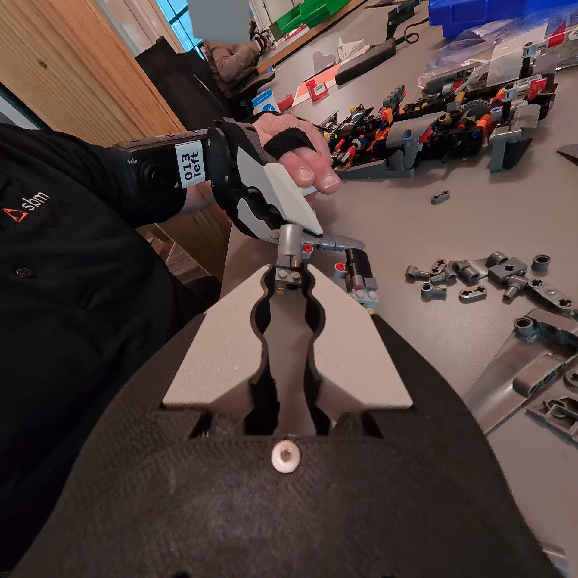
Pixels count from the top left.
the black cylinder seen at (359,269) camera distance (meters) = 0.16
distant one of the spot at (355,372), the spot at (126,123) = spot at (126,123)
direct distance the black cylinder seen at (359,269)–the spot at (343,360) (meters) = 0.09
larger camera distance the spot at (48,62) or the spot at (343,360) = spot at (48,62)
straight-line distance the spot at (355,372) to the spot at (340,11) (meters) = 1.89
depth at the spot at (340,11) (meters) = 1.25
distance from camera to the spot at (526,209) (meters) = 0.18
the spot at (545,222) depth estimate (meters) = 0.16
